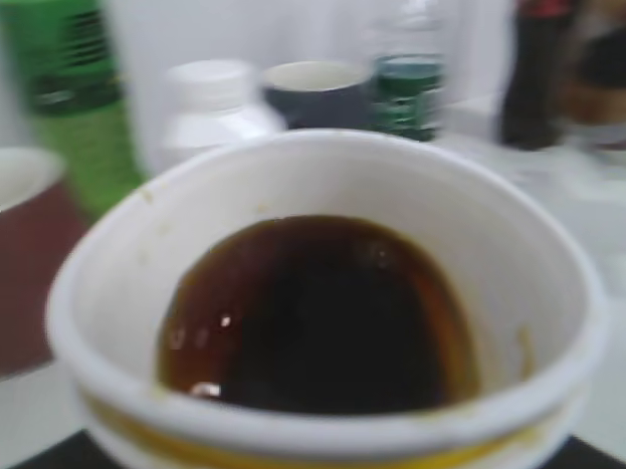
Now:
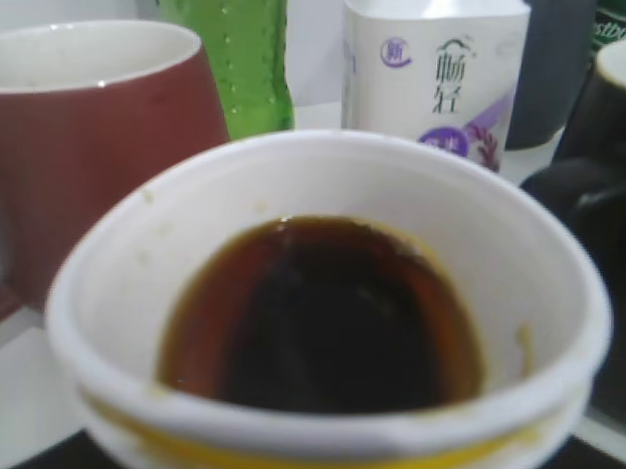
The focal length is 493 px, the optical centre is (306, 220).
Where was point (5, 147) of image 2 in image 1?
out of view
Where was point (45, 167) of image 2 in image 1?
[8, 256]
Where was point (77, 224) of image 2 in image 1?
[31, 290]
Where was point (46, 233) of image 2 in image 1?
[10, 298]
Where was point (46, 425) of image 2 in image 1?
[17, 425]
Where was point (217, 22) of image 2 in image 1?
[127, 131]
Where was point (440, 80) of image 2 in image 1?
hidden
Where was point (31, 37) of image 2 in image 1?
out of view
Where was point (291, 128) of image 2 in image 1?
hidden
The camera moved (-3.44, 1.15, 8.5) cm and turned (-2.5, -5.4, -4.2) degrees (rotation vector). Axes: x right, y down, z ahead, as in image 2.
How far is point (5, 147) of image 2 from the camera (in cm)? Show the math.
Match in image 1: out of view, so can't triangulate
Depth: about 12.9 cm
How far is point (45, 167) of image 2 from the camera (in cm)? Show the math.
Match in image 1: (8, 256)
Lens distortion: small
Corrected for the turn = (8, 256) rotated by (2.5, 5.4, 4.2) degrees = (68, 214)
Disparity in y = 214 - 167 = 47 px
Pixels from centre = 214 - 220 = -6 px
Depth = (focal length * move down - pixels from centre * move ahead) / disparity = (493 * 1.15 - (-6) * 8.5) / 47 = (566.95 - (-51)) / 47 = 617.95 / 47 = 13.1 cm
